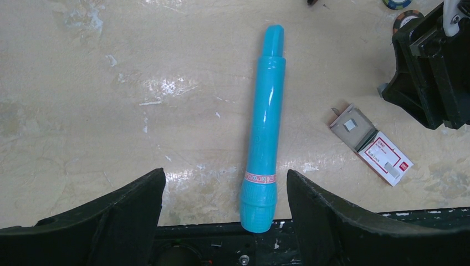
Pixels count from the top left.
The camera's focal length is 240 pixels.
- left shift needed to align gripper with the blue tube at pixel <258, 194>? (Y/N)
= N
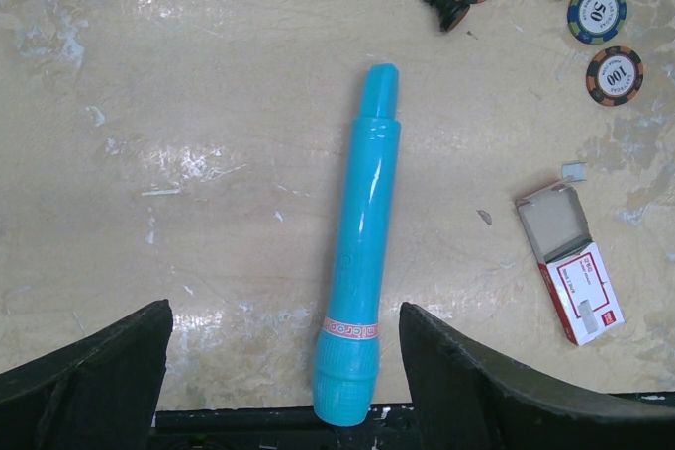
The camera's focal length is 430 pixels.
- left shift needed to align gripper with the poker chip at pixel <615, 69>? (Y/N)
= N
